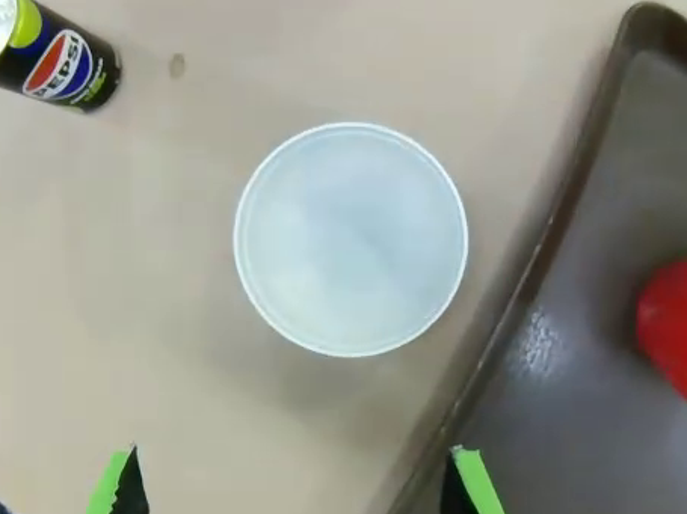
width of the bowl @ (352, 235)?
11.2 centimetres
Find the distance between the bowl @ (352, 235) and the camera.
29.9 centimetres
